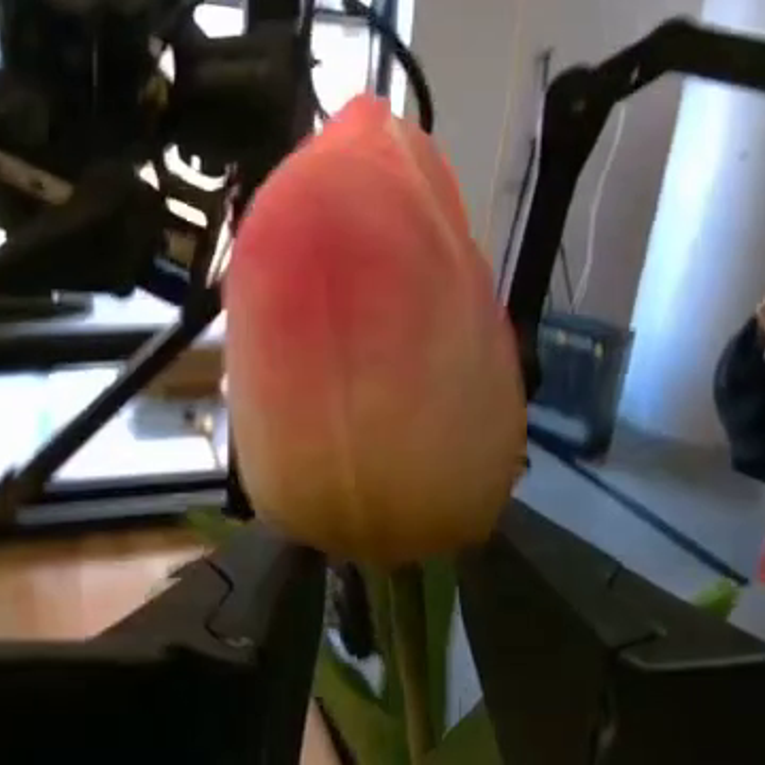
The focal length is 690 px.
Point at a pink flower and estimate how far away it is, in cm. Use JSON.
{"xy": [375, 338], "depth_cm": 7.5}
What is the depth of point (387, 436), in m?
0.077
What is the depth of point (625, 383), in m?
3.610
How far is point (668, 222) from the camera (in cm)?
328.1
